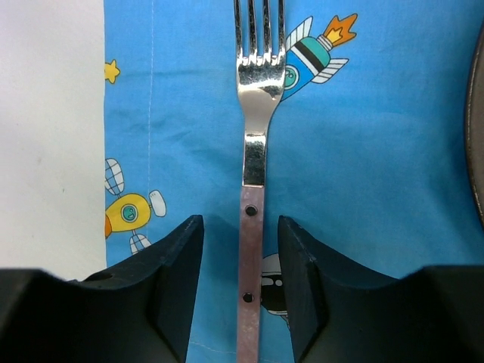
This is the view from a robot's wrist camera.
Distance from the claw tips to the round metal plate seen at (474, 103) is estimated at 0.10 m.
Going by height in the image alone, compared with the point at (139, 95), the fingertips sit lower.
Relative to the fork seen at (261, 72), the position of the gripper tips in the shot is lower.
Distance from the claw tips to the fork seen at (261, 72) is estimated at 0.07 m.
